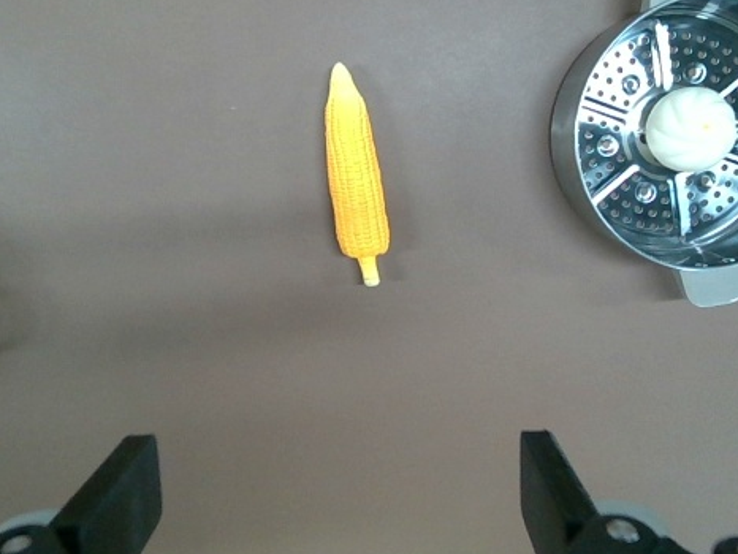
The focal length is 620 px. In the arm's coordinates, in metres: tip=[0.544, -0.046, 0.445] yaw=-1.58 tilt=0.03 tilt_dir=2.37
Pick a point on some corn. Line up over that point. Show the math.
Corn: pixel (352, 162)
Spot straight below the gripper: (376, 223)
Gap right in the image ≈ -0.021 m
Gap up in the image ≈ 0.057 m
Image right, in the arm's axes = (cos(yaw), sin(yaw)) = (cos(-1.58), sin(-1.58)) = (-0.009, -1.000)
Image up, in the arm's axes = (-sin(yaw), cos(yaw)) = (1.000, -0.009)
Move = gap right · image right + gap up · image up = -0.021 · (-0.009, -1.000) + 0.057 · (1.000, -0.009) = (0.057, 0.020) m
Target = tip + move = (0.544, -0.046) + (0.057, 0.020) = (0.601, -0.026) m
Length of the move = √(0.057² + 0.020²) = 0.060 m
Lined up before the move (within 0.02 m)? 0.060 ≥ 0.02, so no
